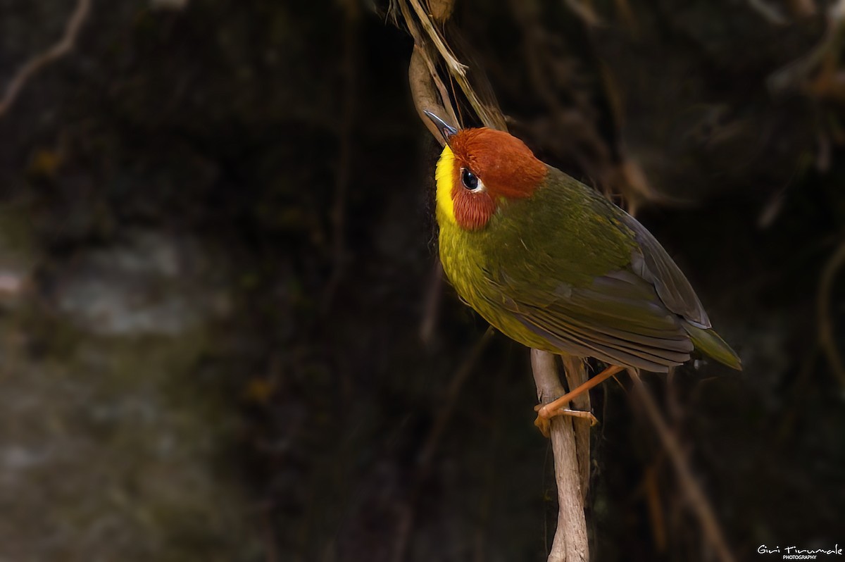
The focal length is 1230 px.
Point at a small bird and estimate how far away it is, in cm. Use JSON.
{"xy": [562, 263], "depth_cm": 27.5}
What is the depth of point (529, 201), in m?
0.27
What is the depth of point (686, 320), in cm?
27.3
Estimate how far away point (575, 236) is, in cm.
27.6
